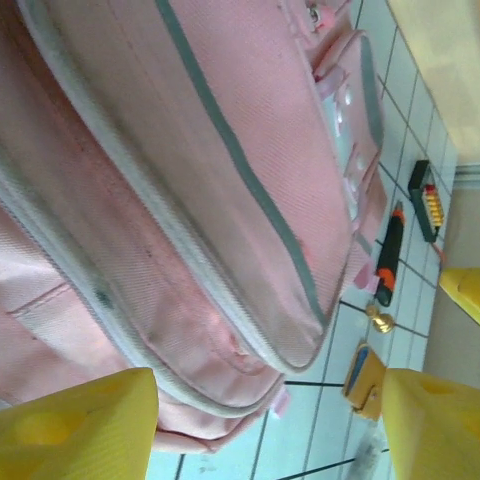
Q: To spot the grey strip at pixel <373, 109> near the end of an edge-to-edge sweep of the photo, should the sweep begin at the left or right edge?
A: Left
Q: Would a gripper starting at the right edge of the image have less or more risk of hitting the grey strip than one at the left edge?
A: More
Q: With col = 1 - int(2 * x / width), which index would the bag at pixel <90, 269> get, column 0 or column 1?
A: Column 1
